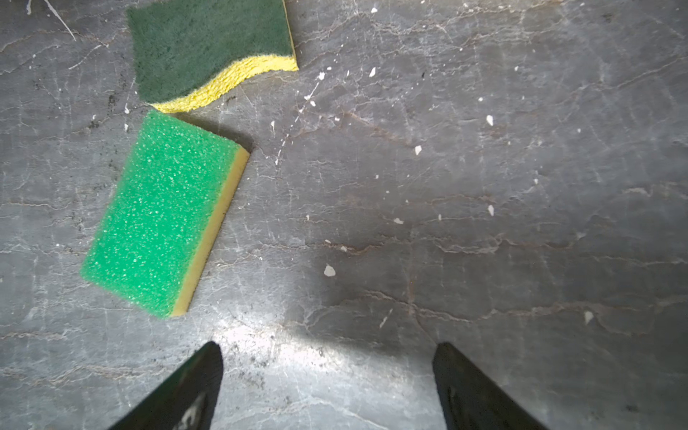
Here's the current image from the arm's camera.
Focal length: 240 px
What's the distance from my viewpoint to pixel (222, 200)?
16.4 centimetres.
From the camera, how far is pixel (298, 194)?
16.9 centimetres.
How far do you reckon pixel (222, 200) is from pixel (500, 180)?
18.5 centimetres.
